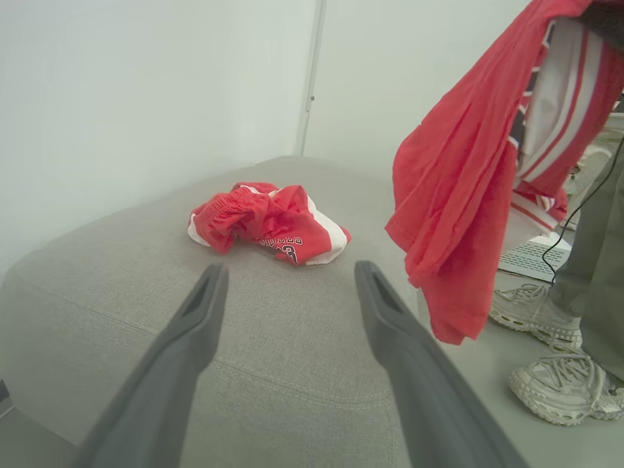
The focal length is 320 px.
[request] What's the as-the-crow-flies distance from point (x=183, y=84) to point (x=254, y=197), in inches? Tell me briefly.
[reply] distance from point (x=183, y=84) to point (x=254, y=197) is roughly 22.2 in
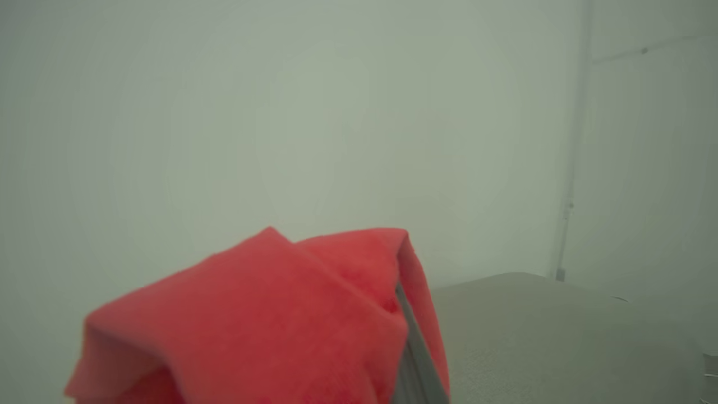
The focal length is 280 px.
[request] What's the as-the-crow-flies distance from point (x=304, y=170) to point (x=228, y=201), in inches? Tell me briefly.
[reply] distance from point (x=304, y=170) to point (x=228, y=201) is roughly 7.7 in
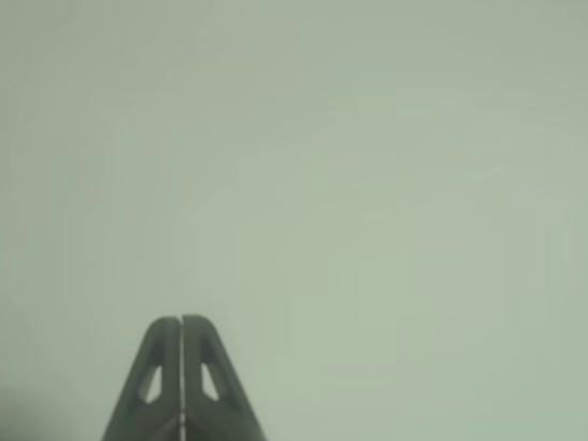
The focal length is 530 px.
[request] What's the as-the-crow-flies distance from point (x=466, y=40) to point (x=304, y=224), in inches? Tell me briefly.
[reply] distance from point (x=466, y=40) to point (x=304, y=224) is roughly 10.3 in
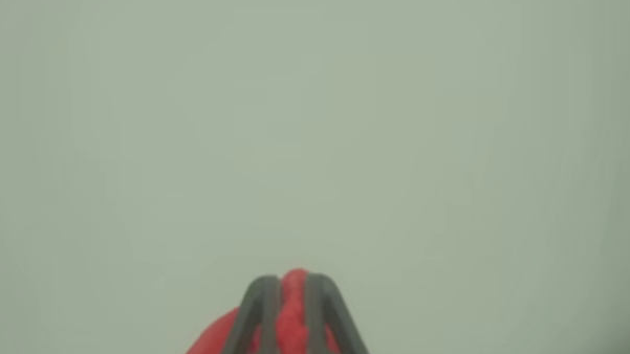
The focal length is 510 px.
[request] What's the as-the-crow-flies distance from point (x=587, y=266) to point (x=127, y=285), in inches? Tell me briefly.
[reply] distance from point (x=587, y=266) to point (x=127, y=285) is roughly 28.7 in
